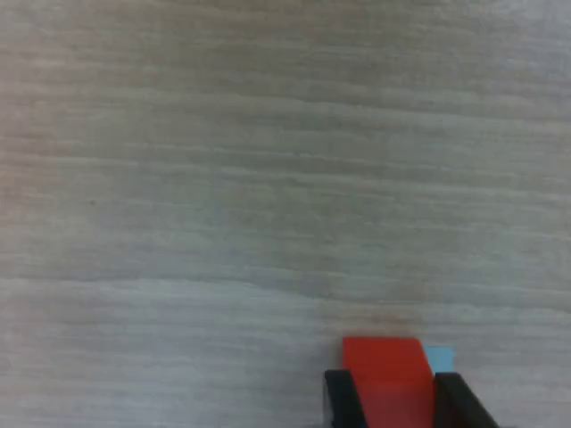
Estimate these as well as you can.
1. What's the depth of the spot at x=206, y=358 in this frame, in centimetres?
18.5 centimetres.
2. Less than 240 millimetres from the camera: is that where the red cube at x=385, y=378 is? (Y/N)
Y.
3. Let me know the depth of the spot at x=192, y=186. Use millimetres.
165 millimetres.
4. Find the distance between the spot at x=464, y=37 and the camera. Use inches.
5.9 inches.
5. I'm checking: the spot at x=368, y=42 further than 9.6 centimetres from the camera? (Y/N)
Y.
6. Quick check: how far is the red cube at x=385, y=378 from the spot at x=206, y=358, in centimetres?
6.3 centimetres.
